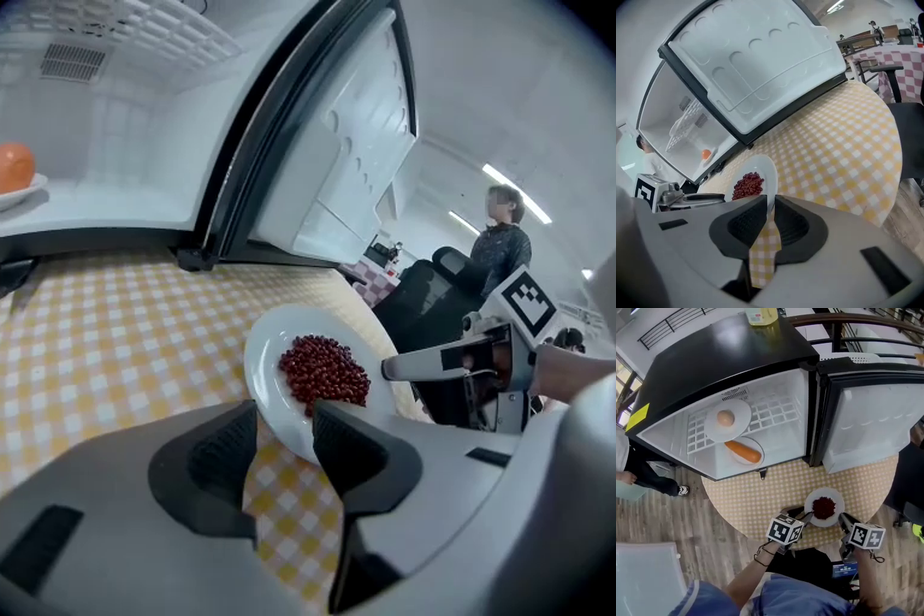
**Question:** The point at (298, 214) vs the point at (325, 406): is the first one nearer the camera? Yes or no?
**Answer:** no

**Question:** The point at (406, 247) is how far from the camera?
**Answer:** The camera sees the point at (406, 247) at a depth of 5.035 meters.

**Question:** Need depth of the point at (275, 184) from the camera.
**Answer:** The point at (275, 184) is at a depth of 0.173 meters.

